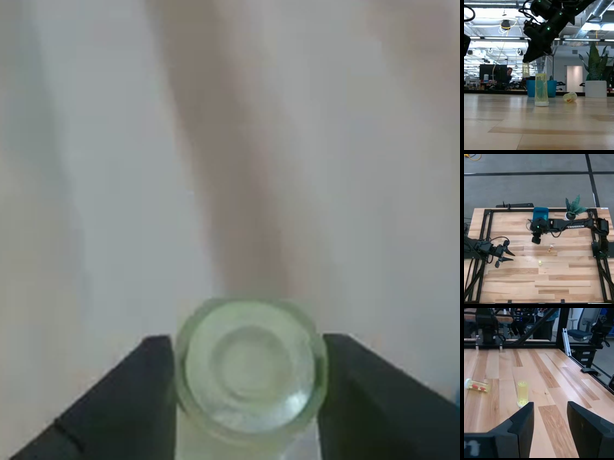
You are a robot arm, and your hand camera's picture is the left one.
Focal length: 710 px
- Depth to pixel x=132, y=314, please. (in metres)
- around 0.237 metres
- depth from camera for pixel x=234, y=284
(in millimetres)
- around 246 millimetres
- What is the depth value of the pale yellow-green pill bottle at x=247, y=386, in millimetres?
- around 95 millimetres
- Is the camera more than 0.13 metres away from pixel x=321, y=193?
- yes
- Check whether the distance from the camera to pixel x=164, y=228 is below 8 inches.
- no
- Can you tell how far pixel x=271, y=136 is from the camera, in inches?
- around 10.6 inches
